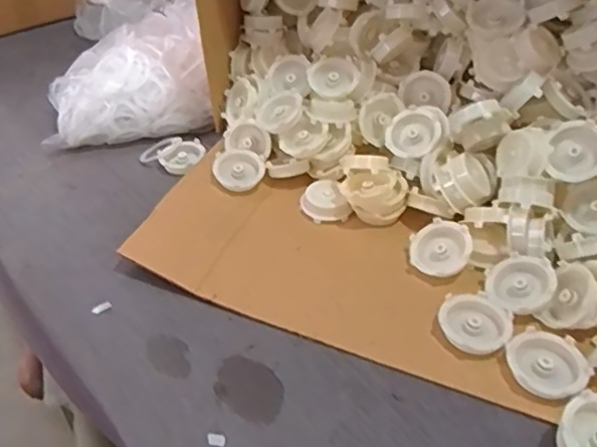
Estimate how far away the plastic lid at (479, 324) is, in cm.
51.8
